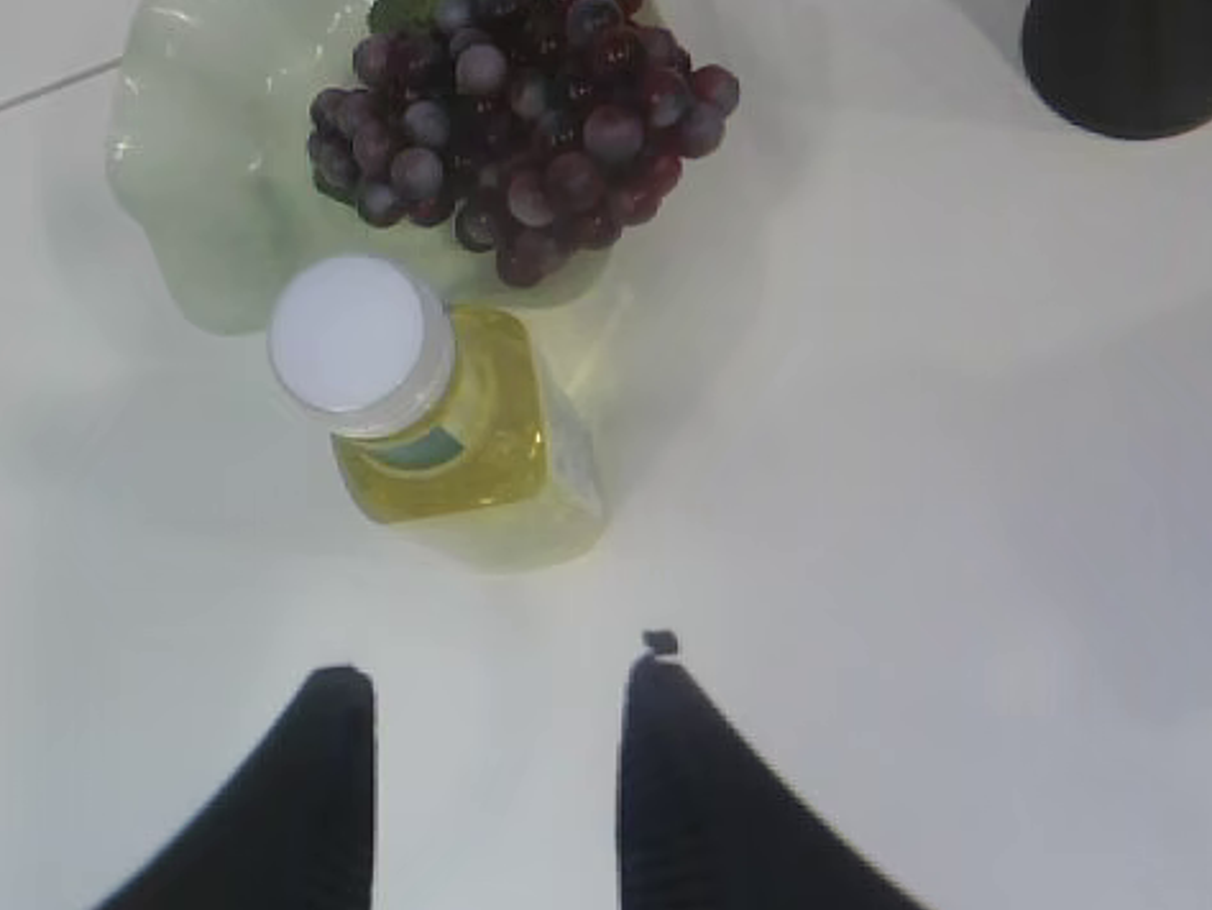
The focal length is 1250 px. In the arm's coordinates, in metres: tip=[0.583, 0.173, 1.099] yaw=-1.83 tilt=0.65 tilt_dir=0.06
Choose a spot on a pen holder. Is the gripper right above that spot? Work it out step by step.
Pen holder: pixel (1144, 47)
Spot straight below the gripper: (706, 758)
Gap right in the image: about 0.145 m
Gap up in the image: about 0.221 m
Image right, in the arm's axes = (cos(yaw), sin(yaw)) = (cos(-1.83), sin(-1.83)) = (-0.256, -0.967)
Image up, in the arm's axes = (-sin(yaw), cos(yaw)) = (0.967, -0.256)
Move = gap right * image right + gap up * image up = 0.145 * (-0.256, -0.967) + 0.221 * (0.967, -0.256) = (0.177, -0.197) m
Target = tip + move = (0.583, 0.173) + (0.177, -0.197) = (0.760, -0.024) m
Length of the move = sqrt(0.177^2 + (-0.197)^2) = 0.265 m
Lined up (within 0.02 m)? 0.265 >= 0.02, so no
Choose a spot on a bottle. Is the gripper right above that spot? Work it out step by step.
Bottle: pixel (461, 451)
Spot straight below the gripper: (706, 758)
Gap right in the image: about -0.053 m
Gap up in the image: about 0.078 m
Image right, in the arm's axes = (cos(yaw), sin(yaw)) = (cos(-1.83), sin(-1.83)) = (-0.256, -0.967)
Image up, in the arm's axes = (-sin(yaw), cos(yaw)) = (0.967, -0.256)
Move = gap right * image right + gap up * image up = -0.053 * (-0.256, -0.967) + 0.078 * (0.967, -0.256) = (0.089, 0.031) m
Target = tip + move = (0.583, 0.173) + (0.089, 0.031) = (0.672, 0.204) m
Length of the move = sqrt(0.089^2 + 0.031^2) = 0.094 m
Lined up (within 0.02 m)? 0.094 >= 0.02, so no
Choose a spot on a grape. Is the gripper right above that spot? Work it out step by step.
Grape: pixel (614, 136)
Spot straight below the gripper: (706, 758)
Gap right in the image: about -0.017 m
Gap up in the image: about 0.188 m
Image right, in the arm's axes = (cos(yaw), sin(yaw)) = (cos(-1.83), sin(-1.83)) = (-0.256, -0.967)
Image up, in the arm's axes = (-sin(yaw), cos(yaw)) = (0.967, -0.256)
Move = gap right * image right + gap up * image up = -0.017 * (-0.256, -0.967) + 0.188 * (0.967, -0.256) = (0.186, -0.032) m
Target = tip + move = (0.583, 0.173) + (0.186, -0.032) = (0.769, 0.141) m
Length of the move = sqrt(0.186^2 + (-0.032)^2) = 0.189 m
Lined up (within 0.02 m)? 0.189 >= 0.02, so no
